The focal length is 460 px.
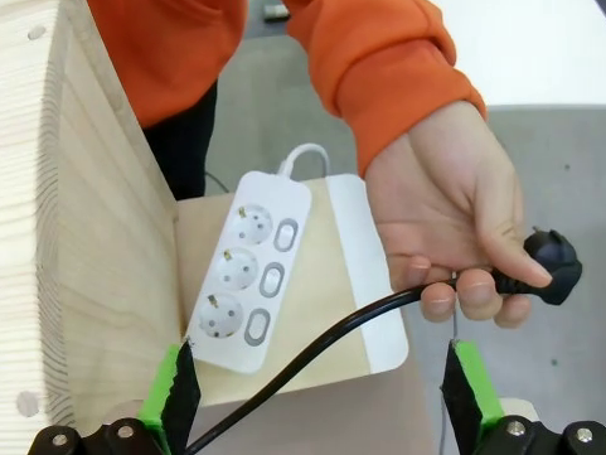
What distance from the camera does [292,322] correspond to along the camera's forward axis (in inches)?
16.26

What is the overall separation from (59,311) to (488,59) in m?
0.673

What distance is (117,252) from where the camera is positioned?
0.222m

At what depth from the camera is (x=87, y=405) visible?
0.142 m

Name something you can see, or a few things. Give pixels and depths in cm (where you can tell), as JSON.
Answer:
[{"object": "white power strip", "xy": [241, 269], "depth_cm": 38.9}, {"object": "cable", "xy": [319, 344]}, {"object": "white base board", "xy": [367, 293]}]

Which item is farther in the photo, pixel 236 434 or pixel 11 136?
pixel 236 434

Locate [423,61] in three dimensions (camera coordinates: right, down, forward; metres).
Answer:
(0.066, -0.091, 0.234)

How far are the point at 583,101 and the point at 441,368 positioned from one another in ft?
3.158

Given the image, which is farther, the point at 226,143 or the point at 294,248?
the point at 226,143

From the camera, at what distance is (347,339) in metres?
0.410

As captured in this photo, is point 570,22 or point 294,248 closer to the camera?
point 294,248

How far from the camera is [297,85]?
1662 millimetres

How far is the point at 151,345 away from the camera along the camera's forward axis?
0.264 meters

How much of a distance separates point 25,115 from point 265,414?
372mm

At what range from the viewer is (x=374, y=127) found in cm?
24.7

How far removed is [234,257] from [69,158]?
0.236 metres

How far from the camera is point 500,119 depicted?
1687 millimetres

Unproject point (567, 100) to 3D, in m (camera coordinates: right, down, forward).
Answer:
(0.418, -0.202, 0.621)
